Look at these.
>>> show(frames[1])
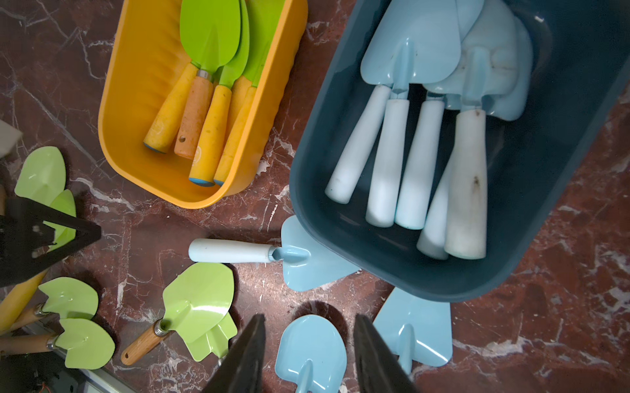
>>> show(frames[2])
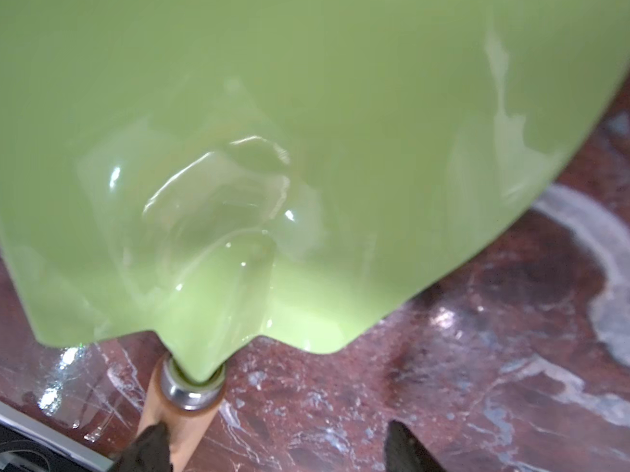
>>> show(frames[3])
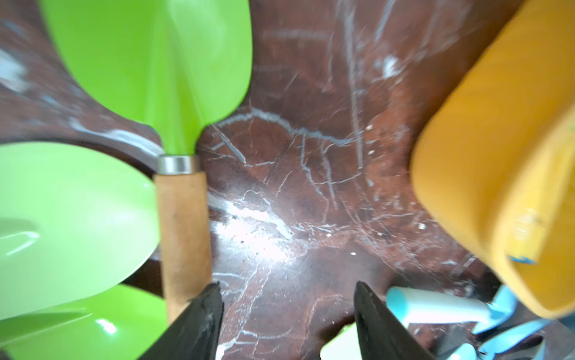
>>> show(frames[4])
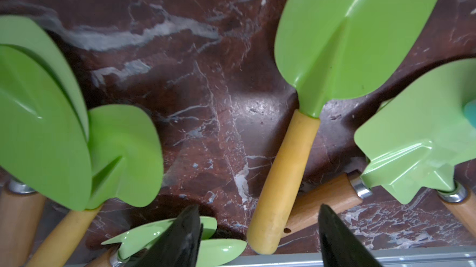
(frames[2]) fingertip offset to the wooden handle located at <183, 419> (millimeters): 27 to the left; 6 up; 2 forward
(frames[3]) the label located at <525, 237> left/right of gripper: right
